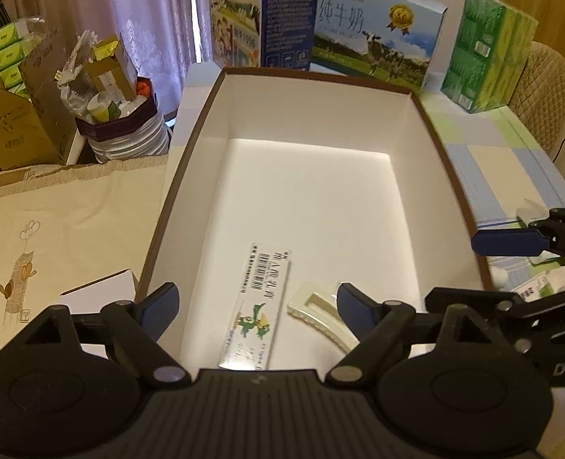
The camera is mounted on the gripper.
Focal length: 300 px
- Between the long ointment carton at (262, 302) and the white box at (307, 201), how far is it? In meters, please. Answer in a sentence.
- From the white box at (307, 201) to the long ointment carton at (262, 302) it is 0.147 m.
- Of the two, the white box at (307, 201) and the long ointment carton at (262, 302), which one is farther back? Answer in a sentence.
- Comparing how far the white box at (307, 201) and the long ointment carton at (262, 302) are from the camera, the farther is the white box.
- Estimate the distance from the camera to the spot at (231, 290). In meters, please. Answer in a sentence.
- The z-distance from the camera to the spot at (231, 290) is 0.287 m.
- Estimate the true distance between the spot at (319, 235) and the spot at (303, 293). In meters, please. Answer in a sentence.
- The estimated distance from the spot at (303, 293) to the spot at (319, 235) is 0.085 m.
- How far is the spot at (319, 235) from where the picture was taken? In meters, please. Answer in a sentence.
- Looking through the camera, the spot at (319, 235) is about 0.329 m away.
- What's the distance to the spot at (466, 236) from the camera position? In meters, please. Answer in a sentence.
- The spot at (466, 236) lies at roughly 0.215 m from the camera.
